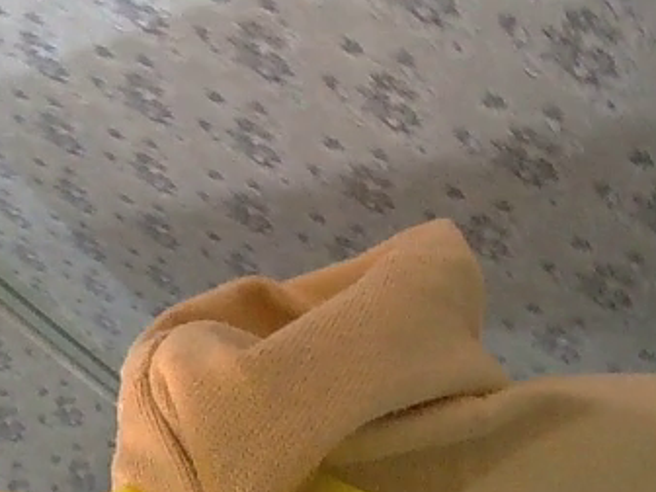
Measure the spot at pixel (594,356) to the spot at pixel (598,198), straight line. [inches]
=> Between the spot at pixel (594,356) and the spot at pixel (598,198), the distance is 7 in.
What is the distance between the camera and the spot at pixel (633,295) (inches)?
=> From the lens, the spot at pixel (633,295) is about 22 in away.
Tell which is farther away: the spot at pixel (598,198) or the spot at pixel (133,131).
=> Between the spot at pixel (133,131) and the spot at pixel (598,198), the one that lies farther from the camera is the spot at pixel (133,131).
